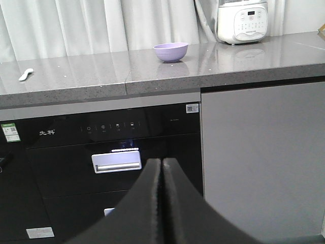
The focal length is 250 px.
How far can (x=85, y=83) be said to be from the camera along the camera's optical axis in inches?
31.04

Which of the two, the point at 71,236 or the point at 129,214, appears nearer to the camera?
the point at 129,214

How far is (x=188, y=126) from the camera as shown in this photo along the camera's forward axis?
2.724ft

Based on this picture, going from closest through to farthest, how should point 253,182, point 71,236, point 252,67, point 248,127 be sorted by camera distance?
1. point 252,67
2. point 248,127
3. point 253,182
4. point 71,236

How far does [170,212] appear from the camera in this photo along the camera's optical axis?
0.082 meters

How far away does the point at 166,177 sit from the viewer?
99mm

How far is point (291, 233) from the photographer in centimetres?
103.0

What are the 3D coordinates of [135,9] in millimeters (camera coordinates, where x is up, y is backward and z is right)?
(530, -1288, -135)

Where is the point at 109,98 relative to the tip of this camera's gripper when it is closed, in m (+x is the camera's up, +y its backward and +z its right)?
(0.077, -0.659, -0.164)

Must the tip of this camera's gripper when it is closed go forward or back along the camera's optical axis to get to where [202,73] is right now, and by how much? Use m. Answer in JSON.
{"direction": "forward", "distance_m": 0.642}

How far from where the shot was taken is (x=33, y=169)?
0.881 metres

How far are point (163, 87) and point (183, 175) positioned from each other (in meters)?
0.667

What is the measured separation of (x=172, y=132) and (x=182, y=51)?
30.0 cm

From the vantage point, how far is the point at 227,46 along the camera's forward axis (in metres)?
1.164

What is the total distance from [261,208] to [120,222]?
103.4cm

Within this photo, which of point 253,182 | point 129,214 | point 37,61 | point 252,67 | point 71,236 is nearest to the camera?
point 129,214

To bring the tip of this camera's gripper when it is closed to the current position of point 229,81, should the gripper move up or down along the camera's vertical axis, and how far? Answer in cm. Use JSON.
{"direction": "up", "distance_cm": 12.7}

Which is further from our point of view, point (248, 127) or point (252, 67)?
point (248, 127)

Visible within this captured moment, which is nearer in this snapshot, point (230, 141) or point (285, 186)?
point (230, 141)

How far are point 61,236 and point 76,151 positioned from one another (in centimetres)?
40.4

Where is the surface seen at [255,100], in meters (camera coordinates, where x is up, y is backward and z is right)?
(0.043, -0.789, 0.288)

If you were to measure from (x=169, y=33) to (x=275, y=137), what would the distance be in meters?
0.766

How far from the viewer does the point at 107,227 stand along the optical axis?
65 millimetres

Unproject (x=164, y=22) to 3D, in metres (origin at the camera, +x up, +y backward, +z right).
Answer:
(0.472, -1.304, 0.011)

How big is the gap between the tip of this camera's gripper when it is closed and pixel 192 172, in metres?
0.808

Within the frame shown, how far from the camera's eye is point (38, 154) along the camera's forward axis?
858mm

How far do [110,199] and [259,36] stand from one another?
0.922 meters
